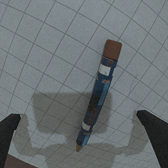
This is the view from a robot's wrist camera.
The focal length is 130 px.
**Find the depth of the marker near (99, 91). Roughly is fine.**
93 mm.

**Which of point (127, 121) and point (65, 24) is the camera farther from?**
The farther one is point (127, 121).

**What's the range from the camera to point (37, 138)? Roughly is fine.**
Looks like 133 mm.

**Is it point (132, 15) or point (126, 96) that's farther from the camera?**
The more distant is point (126, 96).

**what depth is point (124, 41) at
Roughly is fine.**
Point (124, 41) sits about 89 mm away.

**So how far away from us is point (49, 132) in this picture? Roughly is fine.**
Point (49, 132) sits about 127 mm away.

**What's the spatial distance between the marker near (99, 91) and point (132, 15)? Roughly is fine.**
Just about 62 mm.

